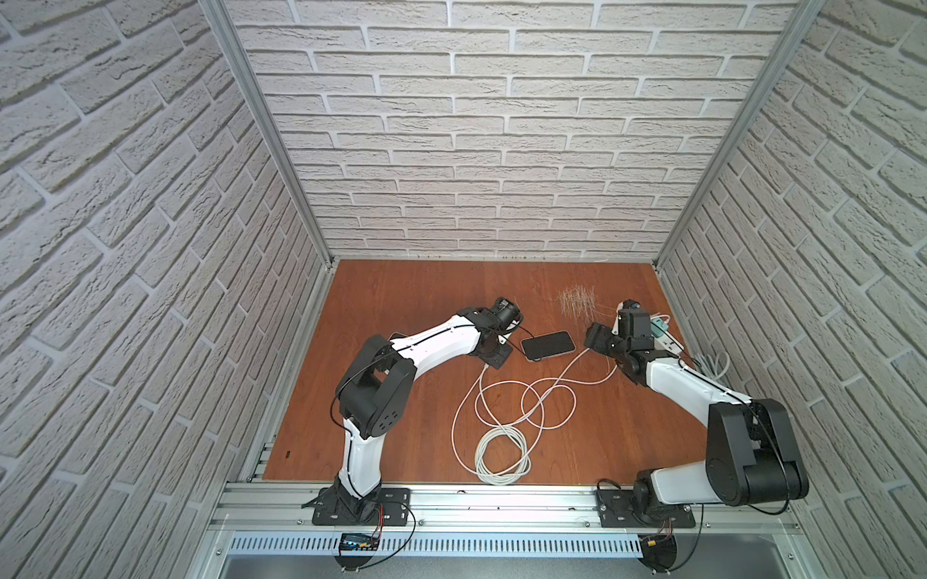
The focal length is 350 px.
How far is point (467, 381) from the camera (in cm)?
94.6
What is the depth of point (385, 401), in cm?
49.3
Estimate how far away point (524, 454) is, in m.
0.815
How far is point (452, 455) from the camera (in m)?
0.822
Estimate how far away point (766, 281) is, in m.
0.813
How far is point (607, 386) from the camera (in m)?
0.937
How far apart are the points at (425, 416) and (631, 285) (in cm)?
78.7
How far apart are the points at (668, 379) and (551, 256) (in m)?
0.728
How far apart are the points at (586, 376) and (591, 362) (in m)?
0.046
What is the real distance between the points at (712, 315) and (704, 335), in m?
0.071
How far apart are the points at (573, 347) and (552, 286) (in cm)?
24.2
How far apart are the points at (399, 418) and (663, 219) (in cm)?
103.3
